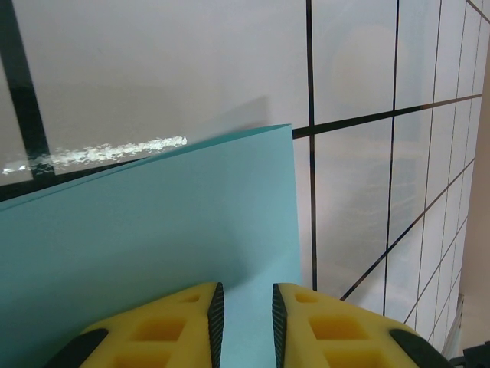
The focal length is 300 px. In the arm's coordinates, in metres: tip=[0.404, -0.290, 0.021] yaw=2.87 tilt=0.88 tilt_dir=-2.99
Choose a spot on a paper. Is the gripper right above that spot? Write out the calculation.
Paper: pixel (104, 243)
Going straight down, the gripper lands at: (233, 289)
Gap right in the image ≈ -0.039 m
Gap up in the image ≈ 0.025 m
Image right, in the arm's axes = (cos(yaw), sin(yaw)) = (cos(2.87), sin(2.87)) = (-0.963, 0.268)
Image up, in the arm's axes = (-sin(yaw), cos(yaw)) = (-0.268, -0.963)
Move = gap right · image right + gap up · image up = -0.039 · (-0.963, 0.268) + 0.025 · (-0.268, -0.963) = (0.031, -0.035) m
Goal = tip + move = (0.404, -0.290) + (0.031, -0.035) = (0.435, -0.325) m
Distance to move = √(0.031² + (-0.035)²) = 0.047 m
Lined up (within 0.02 m)? 0.047 ≥ 0.02, so no
